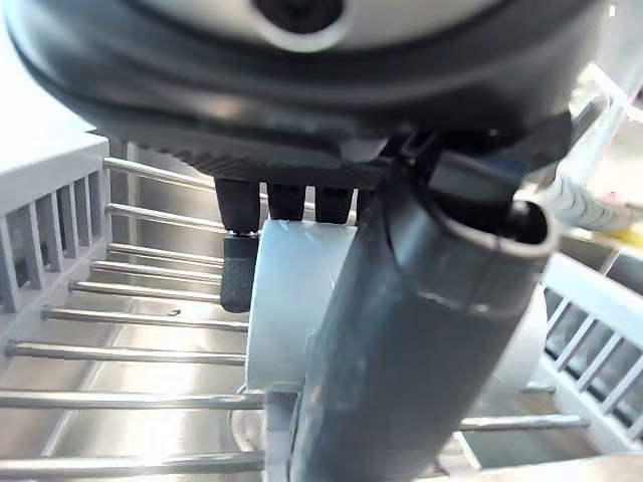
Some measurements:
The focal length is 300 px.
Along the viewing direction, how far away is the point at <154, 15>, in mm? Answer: approx. 41mm
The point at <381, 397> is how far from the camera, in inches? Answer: approx. 2.8in
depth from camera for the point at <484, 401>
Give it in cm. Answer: approx. 12.4cm
